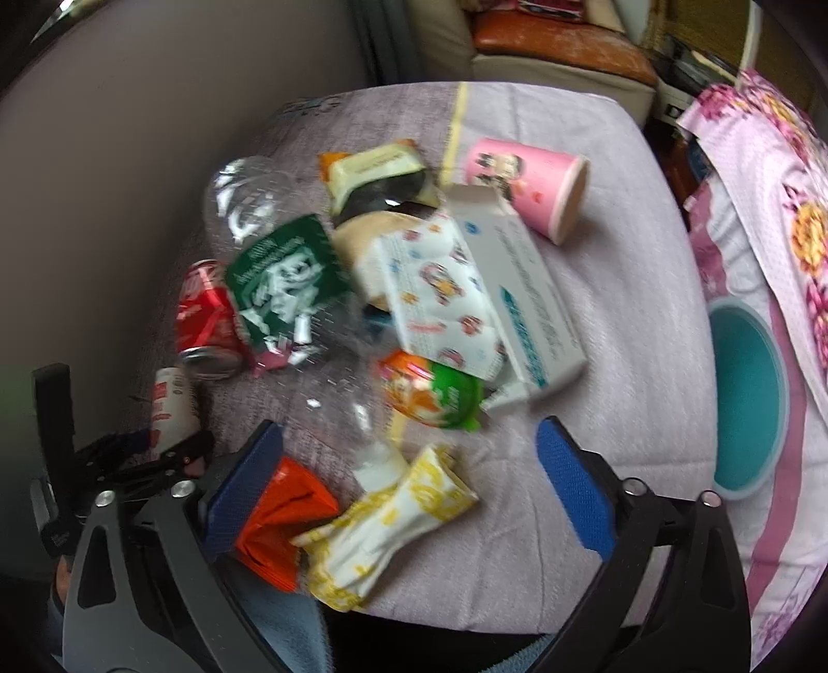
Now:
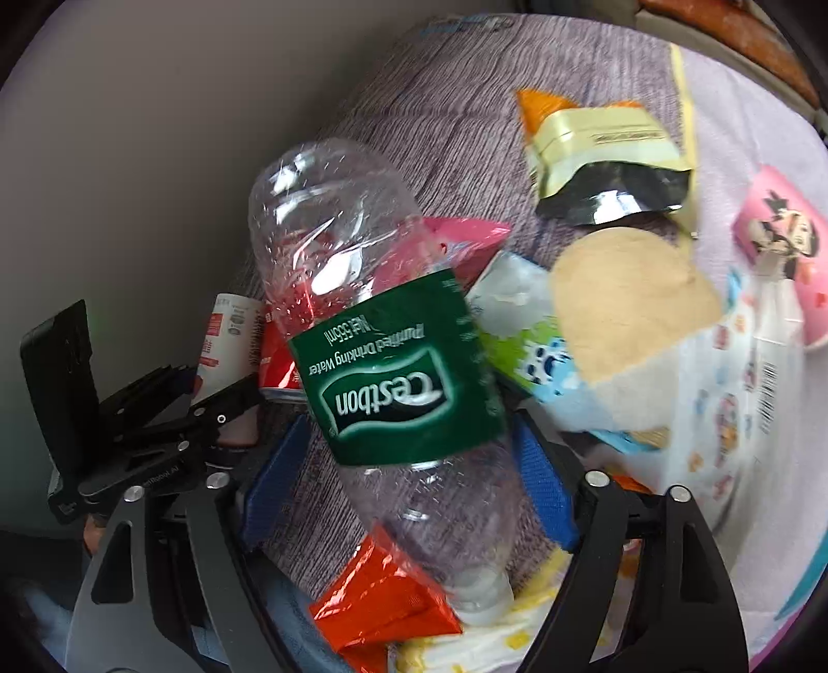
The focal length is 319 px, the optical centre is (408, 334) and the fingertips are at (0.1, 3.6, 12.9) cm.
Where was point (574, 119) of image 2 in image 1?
[345, 164]
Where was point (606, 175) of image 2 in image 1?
[369, 191]
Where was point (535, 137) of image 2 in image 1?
[328, 183]
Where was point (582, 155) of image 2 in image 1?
[351, 184]
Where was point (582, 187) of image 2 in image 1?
[356, 203]
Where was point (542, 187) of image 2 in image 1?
[331, 212]
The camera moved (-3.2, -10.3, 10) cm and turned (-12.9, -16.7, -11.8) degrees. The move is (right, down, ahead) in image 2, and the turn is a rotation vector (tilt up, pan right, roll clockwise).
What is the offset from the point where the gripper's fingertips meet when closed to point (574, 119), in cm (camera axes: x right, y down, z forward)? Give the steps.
In image 1: (345, 164)
Lens distortion: too large to triangulate
Estimated depth: about 11.2 cm
Right of the camera: about 7.9 cm
Down from the camera: about -10.3 cm
Offset = (right, down, depth) - fingertips = (7.9, -10.3, 11.2) - (0.1, 3.6, 12.9) = (7.8, -13.9, -1.7) cm
Between the fingers? no
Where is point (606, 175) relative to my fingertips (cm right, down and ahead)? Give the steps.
In image 1: (369, 191)
Lens distortion: too large to triangulate
Estimated depth: about 11.0 cm
Right of the camera: about 8.9 cm
Down from the camera: about -7.1 cm
Offset = (right, down, depth) - fingertips = (8.9, -7.1, 11.0) - (0.1, 3.6, 12.9) = (8.8, -10.7, -1.9) cm
Between the fingers? no
